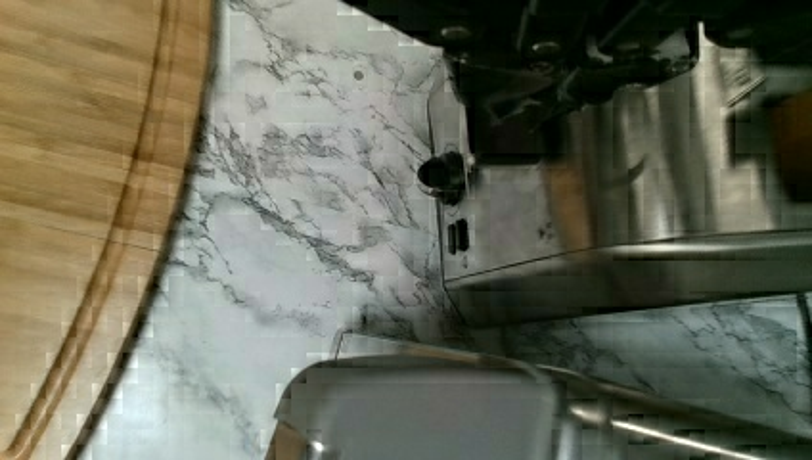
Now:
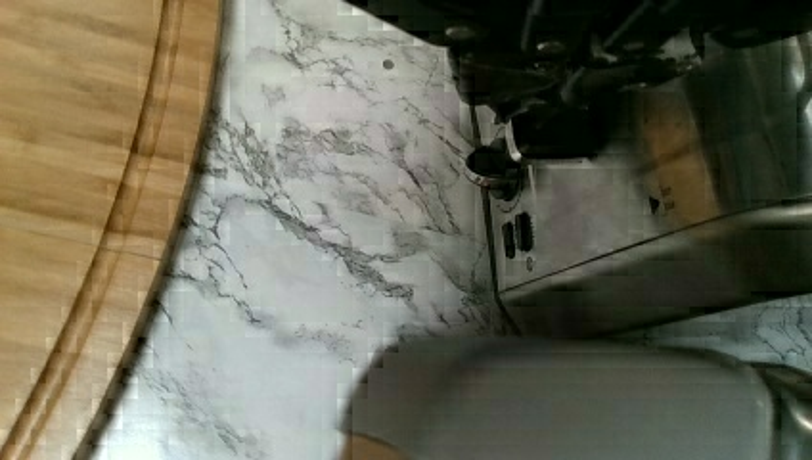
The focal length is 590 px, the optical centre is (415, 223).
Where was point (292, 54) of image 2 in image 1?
[272, 66]
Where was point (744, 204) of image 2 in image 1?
[605, 241]
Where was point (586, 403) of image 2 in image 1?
[420, 404]
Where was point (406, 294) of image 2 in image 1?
[368, 279]
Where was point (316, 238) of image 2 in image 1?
[292, 231]
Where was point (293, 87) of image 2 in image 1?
[274, 96]
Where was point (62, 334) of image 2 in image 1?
[77, 313]
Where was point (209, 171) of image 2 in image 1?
[199, 172]
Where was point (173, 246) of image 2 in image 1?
[169, 237]
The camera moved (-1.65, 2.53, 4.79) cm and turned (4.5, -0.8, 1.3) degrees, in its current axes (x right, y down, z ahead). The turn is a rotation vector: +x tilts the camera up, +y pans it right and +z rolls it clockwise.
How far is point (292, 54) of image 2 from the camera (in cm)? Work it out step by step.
In image 1: (272, 66)
Lens distortion: small
Corrected for the turn = (272, 66) rotated by (-4.5, 0.8, -1.3) degrees = (280, 118)
Parallax in y = 118 − 54 = 64 px
Pixels from centre = 118 − 223 = -105 px
Depth = (focal length × move down − pixels from centre × move ahead) ÷ parallax = (590 × 2.53 − (-105) × 4.79) ÷ 64 = (1492.7 − (-502.95)) ÷ 64 = 1995.65 ÷ 64 = 31.2 cm
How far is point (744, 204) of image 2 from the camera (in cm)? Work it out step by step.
In image 1: (605, 241)
Lens distortion: small
Corrected for the turn = (605, 241) rotated by (-4.5, 0.8, -1.3) degrees = (616, 283)
Parallax in x = 616 − 744 = -128 px
Pixels from centre = 616 − 415 = 201 px
Depth = (focal length × move right − pixels from centre × move ahead) ÷ parallax = (590 × (-1.65) − 201 × 4.79) ÷ (-128) = (-973.5 − 962.79) ÷ (-128) = -1936.29 ÷ (-128) = 15.1 cm
